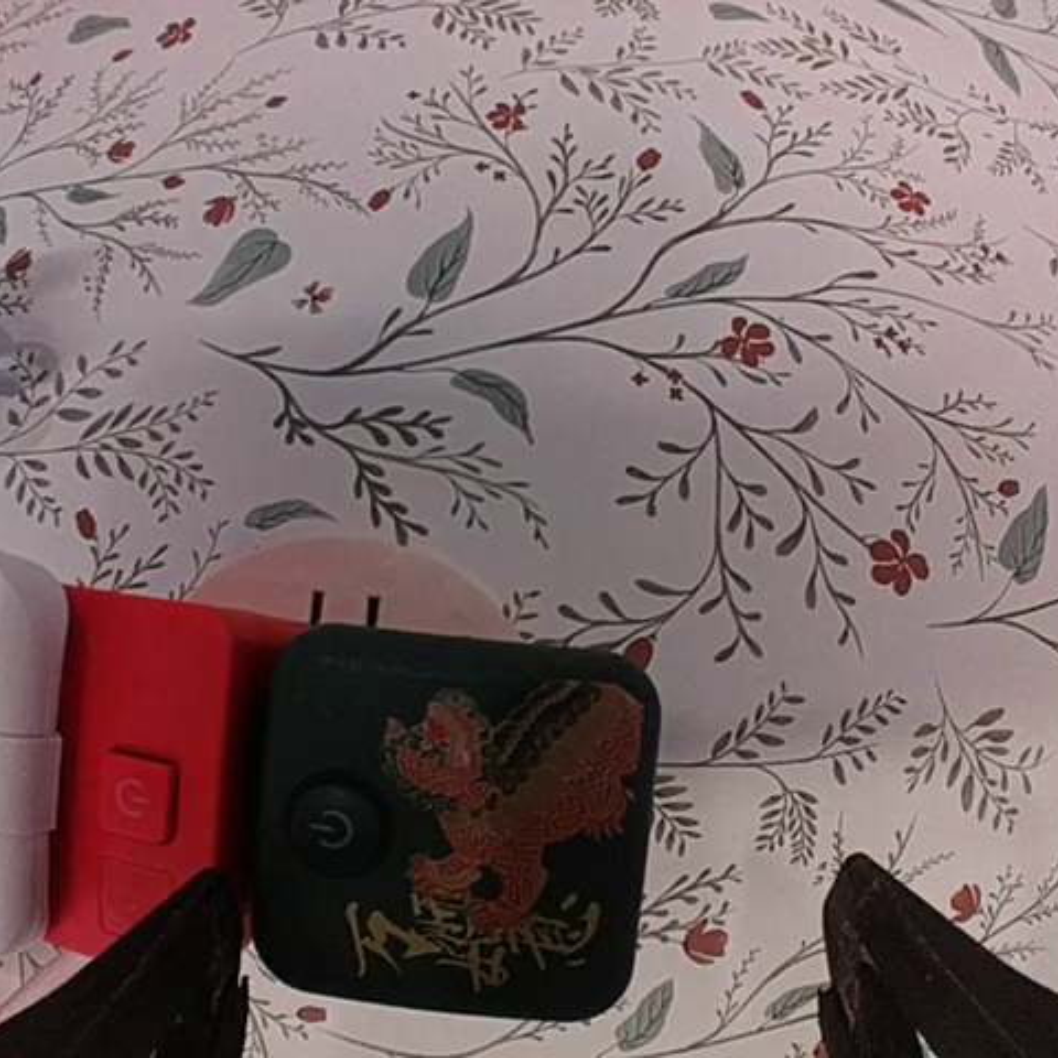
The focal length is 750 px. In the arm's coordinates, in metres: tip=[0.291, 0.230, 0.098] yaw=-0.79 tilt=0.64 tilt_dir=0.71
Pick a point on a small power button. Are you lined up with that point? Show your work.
Small power button: pixel (331, 816)
Spot straight below the gripper: (532, 911)
Offset right in the image ≈ -0.026 m
Offset up in the image ≈ 0.015 m
Image right, in the arm's axes = (cos(yaw), sin(yaw)) = (cos(-0.79), sin(-0.79)) = (0.704, -0.710)
Image up, in the arm's axes = (-sin(yaw), cos(yaw)) = (0.710, 0.704)
Move = offset right × image right + offset up × image up = -0.026 × (0.704, -0.710) + 0.015 × (0.710, 0.704) = (-0.008, 0.029) m
Goal = tip + move = (0.291, 0.230) + (-0.008, 0.029) = (0.283, 0.259) m
Length of the move = √((-0.008)² + 0.029²) = 0.030 m
Lined up (within 0.02 m)? 0.030 ≥ 0.02, so no
